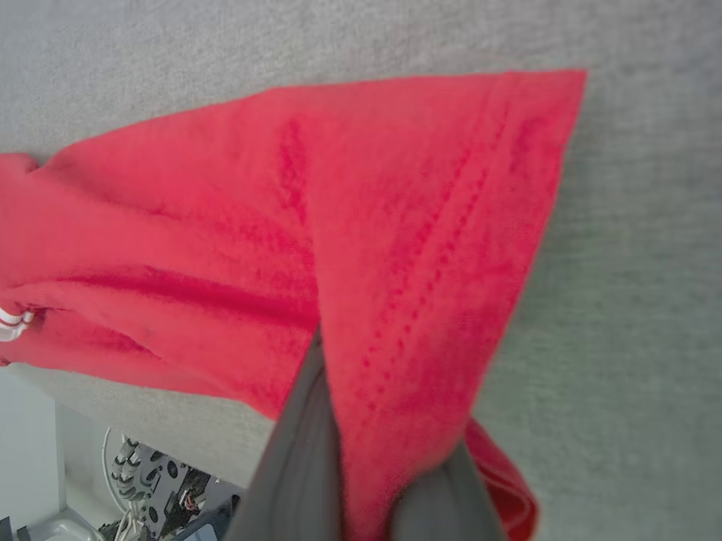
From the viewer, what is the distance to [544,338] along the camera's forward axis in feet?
0.33

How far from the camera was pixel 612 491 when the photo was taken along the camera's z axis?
0.10 m

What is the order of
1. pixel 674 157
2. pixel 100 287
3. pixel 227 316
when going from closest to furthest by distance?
pixel 674 157 < pixel 227 316 < pixel 100 287

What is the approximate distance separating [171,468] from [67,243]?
472 millimetres

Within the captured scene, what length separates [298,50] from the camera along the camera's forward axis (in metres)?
0.12

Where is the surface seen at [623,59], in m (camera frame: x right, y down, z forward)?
(0.063, -0.051, 0.085)

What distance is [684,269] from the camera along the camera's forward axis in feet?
0.28

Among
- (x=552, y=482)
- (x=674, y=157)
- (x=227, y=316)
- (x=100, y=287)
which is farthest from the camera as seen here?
(x=100, y=287)

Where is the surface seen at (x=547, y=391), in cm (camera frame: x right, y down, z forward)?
(5.3, 3.4, 10.3)

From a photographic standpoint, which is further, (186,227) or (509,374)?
(186,227)

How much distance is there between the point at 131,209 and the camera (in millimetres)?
170

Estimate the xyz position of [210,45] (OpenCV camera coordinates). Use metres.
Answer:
(-0.060, -0.090, 0.142)

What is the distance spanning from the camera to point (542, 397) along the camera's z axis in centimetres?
10.4

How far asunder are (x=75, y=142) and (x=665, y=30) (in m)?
0.25

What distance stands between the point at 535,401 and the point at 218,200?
0.426 ft

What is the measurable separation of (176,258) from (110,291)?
0.05 metres

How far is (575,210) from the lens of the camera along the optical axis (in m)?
0.09

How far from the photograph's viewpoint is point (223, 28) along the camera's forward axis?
138 millimetres

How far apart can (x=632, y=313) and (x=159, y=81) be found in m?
0.20

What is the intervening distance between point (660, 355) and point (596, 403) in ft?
0.07

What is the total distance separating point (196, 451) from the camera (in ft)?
0.68

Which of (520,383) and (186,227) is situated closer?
(520,383)

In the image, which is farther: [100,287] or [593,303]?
[100,287]
